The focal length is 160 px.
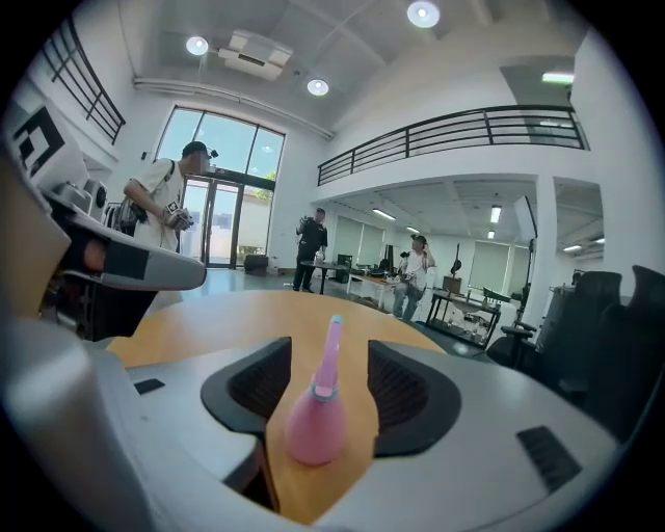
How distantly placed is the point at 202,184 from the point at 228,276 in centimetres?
222.2

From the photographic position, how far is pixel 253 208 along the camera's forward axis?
3.53m

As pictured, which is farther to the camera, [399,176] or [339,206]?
[339,206]

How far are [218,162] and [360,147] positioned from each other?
3222 millimetres

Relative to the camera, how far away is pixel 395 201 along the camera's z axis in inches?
135.76

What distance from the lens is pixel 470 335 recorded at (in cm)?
166.3

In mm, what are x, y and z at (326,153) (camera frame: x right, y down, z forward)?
(-130, -3221, 3921)

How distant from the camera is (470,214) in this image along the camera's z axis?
2.83 metres

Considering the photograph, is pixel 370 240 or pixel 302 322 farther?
pixel 370 240

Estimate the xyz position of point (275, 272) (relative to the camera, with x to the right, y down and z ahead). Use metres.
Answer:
(-1.369, 0.171, 3.749)

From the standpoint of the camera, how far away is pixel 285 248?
4.06 m

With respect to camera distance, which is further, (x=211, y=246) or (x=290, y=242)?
(x=290, y=242)

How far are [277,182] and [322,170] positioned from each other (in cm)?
129.5

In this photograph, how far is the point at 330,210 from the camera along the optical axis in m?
4.62

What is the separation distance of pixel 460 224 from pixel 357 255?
3488mm

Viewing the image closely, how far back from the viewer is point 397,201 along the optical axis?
3390 mm

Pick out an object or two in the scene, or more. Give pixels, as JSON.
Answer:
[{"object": "bottle", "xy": [315, 422]}]

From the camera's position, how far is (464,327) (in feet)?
6.24
